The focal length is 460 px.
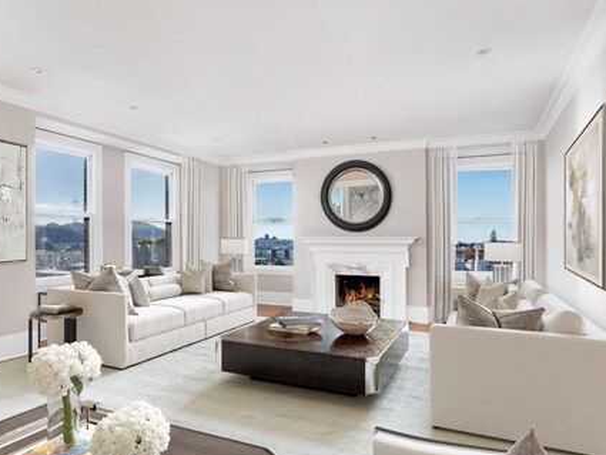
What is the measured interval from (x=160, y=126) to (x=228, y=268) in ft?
6.70

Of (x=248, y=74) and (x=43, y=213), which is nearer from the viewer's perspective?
(x=248, y=74)

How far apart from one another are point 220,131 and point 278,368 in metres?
3.65

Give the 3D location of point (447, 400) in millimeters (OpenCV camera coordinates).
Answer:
(854, 1033, 2811)

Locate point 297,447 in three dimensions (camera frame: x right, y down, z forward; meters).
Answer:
(-0.04, 1.25, 2.61)

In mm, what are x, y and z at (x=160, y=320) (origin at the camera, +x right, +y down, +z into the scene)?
(-1387, 899, 4392)

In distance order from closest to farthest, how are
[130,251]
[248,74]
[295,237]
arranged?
[248,74] < [130,251] < [295,237]

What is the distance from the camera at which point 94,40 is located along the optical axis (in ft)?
10.6

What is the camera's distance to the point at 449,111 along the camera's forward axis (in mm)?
5264

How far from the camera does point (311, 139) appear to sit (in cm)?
658

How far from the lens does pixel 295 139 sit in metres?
6.57

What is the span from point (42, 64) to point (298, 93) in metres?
2.25

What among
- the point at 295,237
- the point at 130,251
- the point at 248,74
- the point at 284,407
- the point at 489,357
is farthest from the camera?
the point at 295,237

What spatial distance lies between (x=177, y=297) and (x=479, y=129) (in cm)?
436

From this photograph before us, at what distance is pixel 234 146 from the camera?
706 cm

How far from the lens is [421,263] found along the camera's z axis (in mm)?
6653

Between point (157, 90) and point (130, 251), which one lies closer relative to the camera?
point (157, 90)

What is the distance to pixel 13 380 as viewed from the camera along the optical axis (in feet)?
12.0

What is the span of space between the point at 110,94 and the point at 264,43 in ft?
6.52

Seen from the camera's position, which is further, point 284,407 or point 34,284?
point 34,284

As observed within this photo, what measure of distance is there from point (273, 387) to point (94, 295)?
71.0 inches

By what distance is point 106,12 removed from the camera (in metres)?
2.84

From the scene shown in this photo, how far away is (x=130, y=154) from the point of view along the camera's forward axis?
20.1ft
